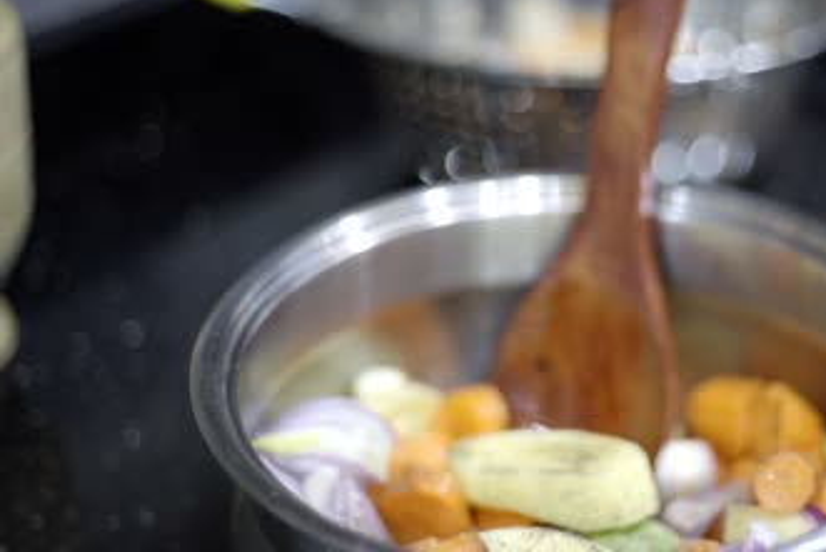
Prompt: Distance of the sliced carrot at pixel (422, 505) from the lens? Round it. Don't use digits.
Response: Sixty-six centimetres.

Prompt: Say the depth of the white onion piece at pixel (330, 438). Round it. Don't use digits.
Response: Sixty-nine centimetres.

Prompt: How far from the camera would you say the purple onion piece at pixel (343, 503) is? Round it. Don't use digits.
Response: Sixty-six centimetres.

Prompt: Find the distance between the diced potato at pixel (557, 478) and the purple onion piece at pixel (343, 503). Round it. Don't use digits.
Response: Six centimetres.

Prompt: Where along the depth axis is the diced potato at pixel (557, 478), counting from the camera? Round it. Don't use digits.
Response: Sixty-six centimetres.

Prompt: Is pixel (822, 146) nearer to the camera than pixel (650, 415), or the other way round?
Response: Pixel (650, 415).

